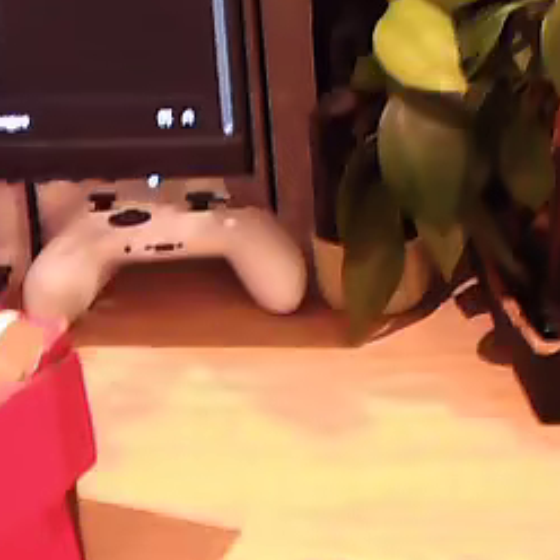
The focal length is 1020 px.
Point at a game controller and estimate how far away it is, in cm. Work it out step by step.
Location: (118, 233)
Endpoints: (37, 258), (296, 247)
Apparent span = √((296 − 37)² + (258 − 247)²) = 259 px
Real span ≈ 14.7 cm
Depth = focal length × real span / apparent span = 1020 × 14.7 / 259 = 57.9 cm
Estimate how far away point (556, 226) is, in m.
0.491
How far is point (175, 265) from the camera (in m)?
0.649
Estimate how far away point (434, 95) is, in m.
0.420
